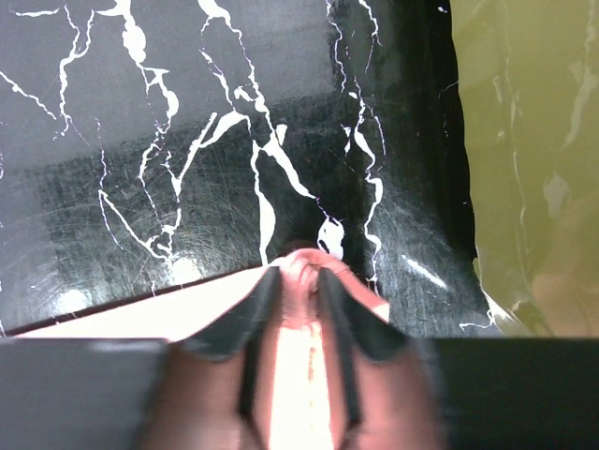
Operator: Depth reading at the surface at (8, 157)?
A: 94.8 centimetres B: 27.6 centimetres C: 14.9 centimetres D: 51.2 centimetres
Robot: C
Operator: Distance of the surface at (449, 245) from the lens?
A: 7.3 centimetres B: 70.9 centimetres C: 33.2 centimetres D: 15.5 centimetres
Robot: D
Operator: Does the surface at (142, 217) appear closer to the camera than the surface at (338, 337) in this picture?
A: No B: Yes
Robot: A
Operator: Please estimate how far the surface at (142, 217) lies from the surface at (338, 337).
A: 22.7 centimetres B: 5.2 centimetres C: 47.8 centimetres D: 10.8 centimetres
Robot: D
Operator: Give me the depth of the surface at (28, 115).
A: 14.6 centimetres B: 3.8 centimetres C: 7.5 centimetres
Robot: A
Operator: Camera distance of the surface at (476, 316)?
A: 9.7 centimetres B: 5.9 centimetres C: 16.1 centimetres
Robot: C
